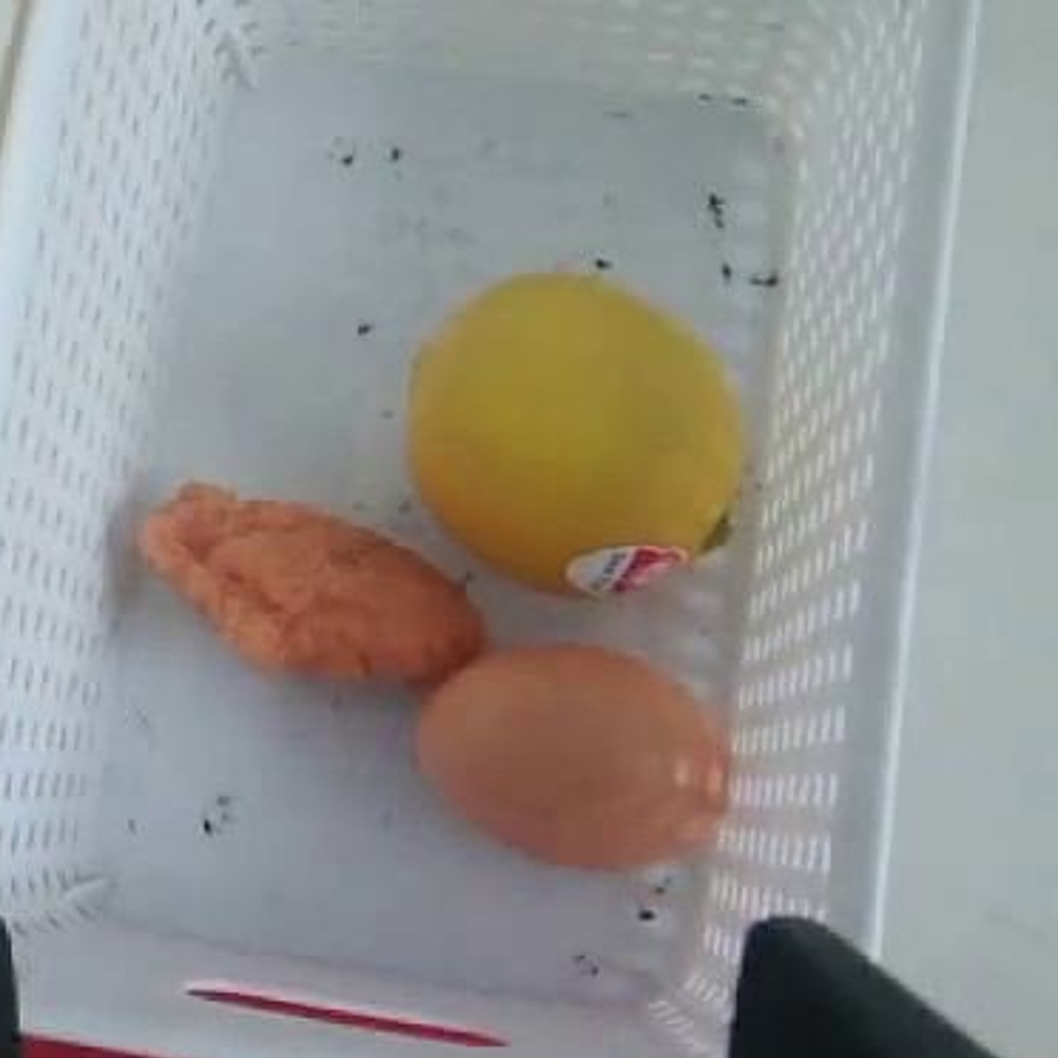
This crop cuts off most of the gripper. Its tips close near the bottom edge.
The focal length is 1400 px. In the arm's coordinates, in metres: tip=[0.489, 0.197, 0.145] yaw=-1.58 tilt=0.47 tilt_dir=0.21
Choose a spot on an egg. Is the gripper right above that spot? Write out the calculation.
Egg: pixel (573, 752)
Where the gripper would land: (443, 874)
Offset right in the picture ≈ 0.024 m
Offset up in the picture ≈ 0.025 m
Picture right, in the arm's axes = (cos(yaw), sin(yaw)) = (cos(-1.58), sin(-1.58)) = (-0.009, -1.000)
Picture up, in the arm's axes = (-sin(yaw), cos(yaw)) = (1.000, -0.009)
Move = offset right * picture right + offset up * picture up = 0.024 * (-0.009, -1.000) + 0.025 * (1.000, -0.009) = (0.025, -0.024) m
New position = tip + move = (0.489, 0.197) + (0.025, -0.024) = (0.514, 0.173) m
Length of the move = sqrt(0.025^2 + (-0.024)^2) = 0.035 m
Lined up (within 0.02 m)? 0.035 >= 0.02, so no
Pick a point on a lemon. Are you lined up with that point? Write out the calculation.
Lemon: pixel (575, 428)
Where the gripper would land: (443, 874)
Offset right in the picture ≈ 0.023 m
Offset up in the picture ≈ 0.081 m
Picture right, in the arm's axes = (cos(yaw), sin(yaw)) = (cos(-1.58), sin(-1.58)) = (-0.009, -1.000)
Picture up, in the arm's axes = (-sin(yaw), cos(yaw)) = (1.000, -0.009)
Move = offset right * picture right + offset up * picture up = 0.023 * (-0.009, -1.000) + 0.081 * (1.000, -0.009) = (0.081, -0.024) m
New position = tip + move = (0.489, 0.197) + (0.081, -0.024) = (0.570, 0.173) m
Length of the move = sqrt(0.081^2 + (-0.024)^2) = 0.084 m
Lined up (within 0.02 m)? 0.084 >= 0.02, so no
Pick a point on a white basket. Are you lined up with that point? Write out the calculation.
White basket: pixel (831, 570)
Where the gripper would land: (443, 874)
Offset right in the picture ≈ 0.064 m
Offset up in the picture ≈ 0.055 m
Picture right, in the arm's axes = (cos(yaw), sin(yaw)) = (cos(-1.58), sin(-1.58)) = (-0.009, -1.000)
Picture up, in the arm's axes = (-sin(yaw), cos(yaw)) = (1.000, -0.009)
Move = offset right * picture right + offset up * picture up = 0.064 * (-0.009, -1.000) + 0.055 * (1.000, -0.009) = (0.054, -0.064) m
New position = tip + move = (0.489, 0.197) + (0.054, -0.064) = (0.543, 0.133) m
Length of the move = sqrt(0.054^2 + (-0.064)^2) = 0.084 m
Lined up (within 0.02 m)? 0.084 >= 0.02, so no
